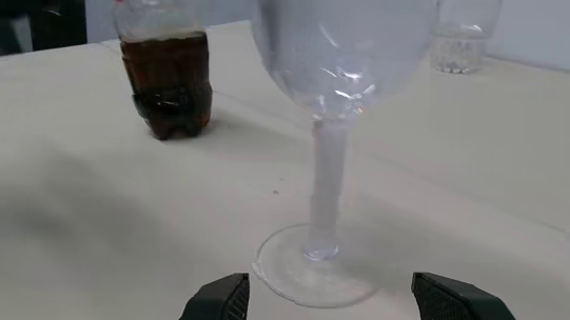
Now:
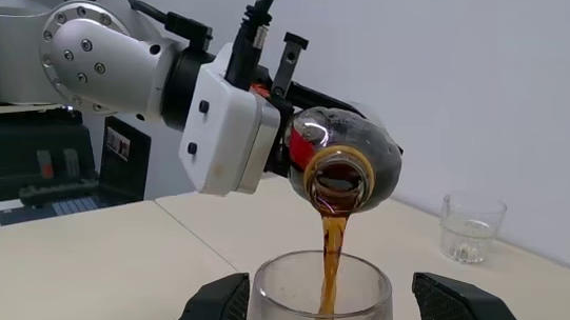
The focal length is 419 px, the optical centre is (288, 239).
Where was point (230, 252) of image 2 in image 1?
hidden
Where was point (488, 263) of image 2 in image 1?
[478, 74]
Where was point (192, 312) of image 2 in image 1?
on the gripper
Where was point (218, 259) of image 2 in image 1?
hidden
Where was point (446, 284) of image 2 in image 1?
on the gripper
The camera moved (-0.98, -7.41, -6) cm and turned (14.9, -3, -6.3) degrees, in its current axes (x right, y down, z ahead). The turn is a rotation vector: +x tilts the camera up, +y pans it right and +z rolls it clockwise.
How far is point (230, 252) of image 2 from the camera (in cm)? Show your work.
Same point in image 1: hidden, so can't triangulate
Depth by eye ≈ 57.9 cm
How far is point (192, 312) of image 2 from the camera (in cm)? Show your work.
Same point in image 1: it moves with the camera, so can't triangulate
Depth by eye ≈ 7.6 cm
